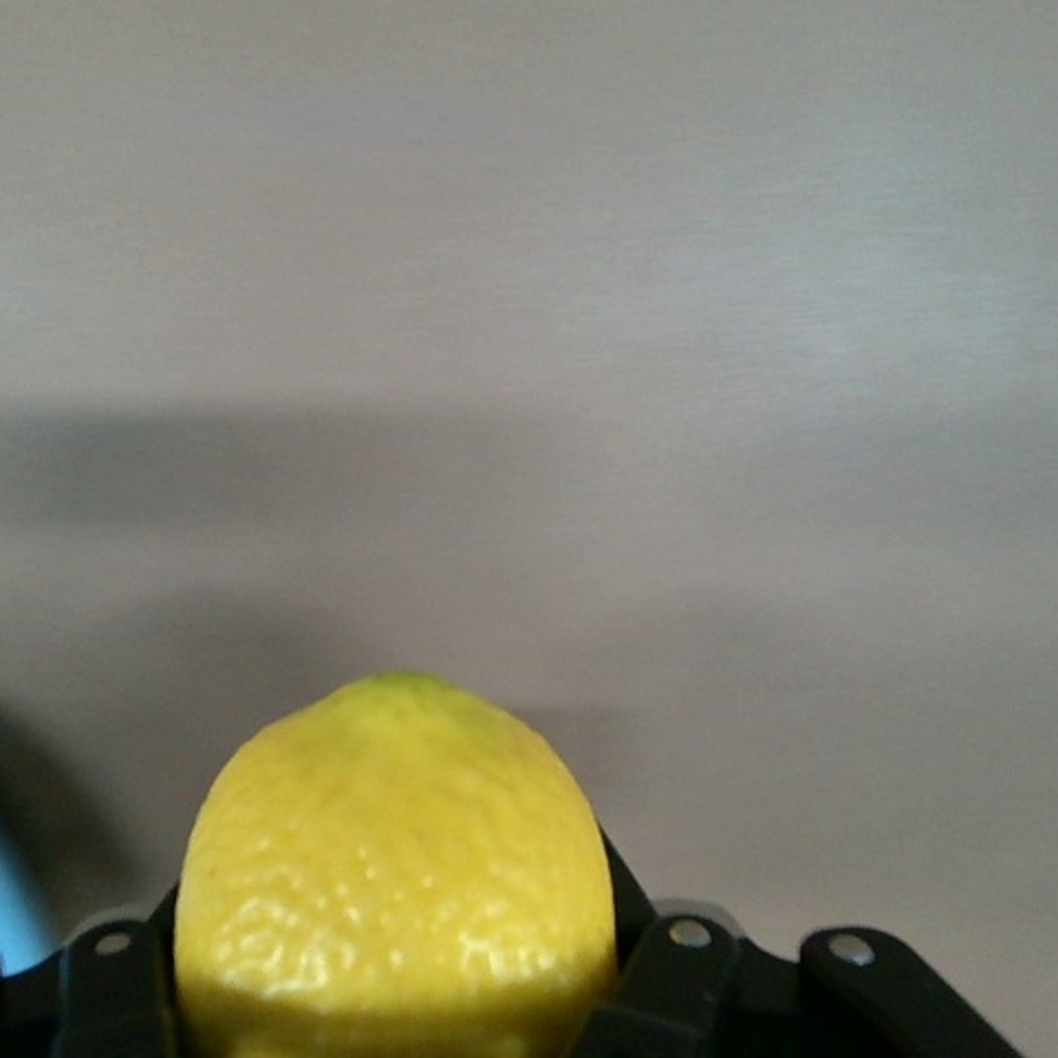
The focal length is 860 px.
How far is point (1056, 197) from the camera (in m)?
0.200
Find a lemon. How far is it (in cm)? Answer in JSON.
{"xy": [400, 887], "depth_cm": 10.6}
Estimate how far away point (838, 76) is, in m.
0.196
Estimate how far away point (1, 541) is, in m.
0.219
